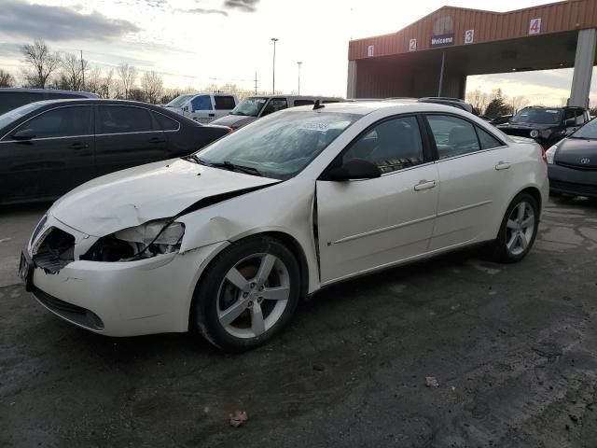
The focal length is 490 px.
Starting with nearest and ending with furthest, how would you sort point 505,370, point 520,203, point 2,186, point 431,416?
point 431,416 < point 505,370 < point 520,203 < point 2,186

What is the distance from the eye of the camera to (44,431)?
2346mm

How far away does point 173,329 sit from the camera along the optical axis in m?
2.81

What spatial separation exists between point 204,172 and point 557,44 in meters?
29.9

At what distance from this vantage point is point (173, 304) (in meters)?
2.74

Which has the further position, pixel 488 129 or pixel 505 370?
pixel 488 129

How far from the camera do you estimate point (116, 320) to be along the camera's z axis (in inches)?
105

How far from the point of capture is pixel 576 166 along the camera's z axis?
7.89 metres

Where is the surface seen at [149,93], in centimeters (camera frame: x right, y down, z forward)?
(-1806, -1580, 5997)

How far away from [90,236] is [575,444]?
2.69m

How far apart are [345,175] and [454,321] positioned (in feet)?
4.44

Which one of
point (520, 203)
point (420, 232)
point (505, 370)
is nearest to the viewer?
point (505, 370)

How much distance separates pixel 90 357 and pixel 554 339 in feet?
9.90

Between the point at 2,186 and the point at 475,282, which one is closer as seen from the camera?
the point at 475,282

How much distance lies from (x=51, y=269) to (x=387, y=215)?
224 centimetres

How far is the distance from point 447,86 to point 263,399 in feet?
146

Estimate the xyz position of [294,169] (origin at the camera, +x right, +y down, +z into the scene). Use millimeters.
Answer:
(-29, -373, 3379)

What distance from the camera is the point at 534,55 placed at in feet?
105

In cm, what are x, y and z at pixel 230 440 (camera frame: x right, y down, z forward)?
(-32, 101, 232)

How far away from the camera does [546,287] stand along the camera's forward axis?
429cm

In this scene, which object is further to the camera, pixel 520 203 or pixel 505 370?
pixel 520 203

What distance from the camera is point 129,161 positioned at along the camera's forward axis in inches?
281

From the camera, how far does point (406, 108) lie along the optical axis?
4016 millimetres
